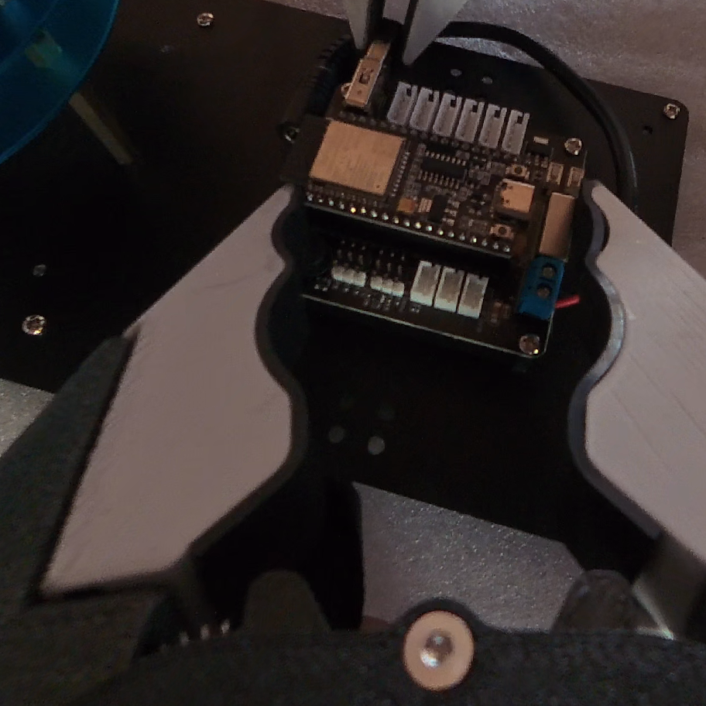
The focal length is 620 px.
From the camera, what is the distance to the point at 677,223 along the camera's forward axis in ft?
0.543

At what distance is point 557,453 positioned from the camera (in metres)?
0.149

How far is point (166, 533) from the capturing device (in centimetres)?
7.2

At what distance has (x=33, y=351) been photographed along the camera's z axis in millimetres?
169

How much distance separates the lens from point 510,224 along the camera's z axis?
0.438 feet

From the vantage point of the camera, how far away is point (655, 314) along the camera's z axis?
0.089 m

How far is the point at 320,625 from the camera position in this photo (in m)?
0.064

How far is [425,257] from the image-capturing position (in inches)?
5.54
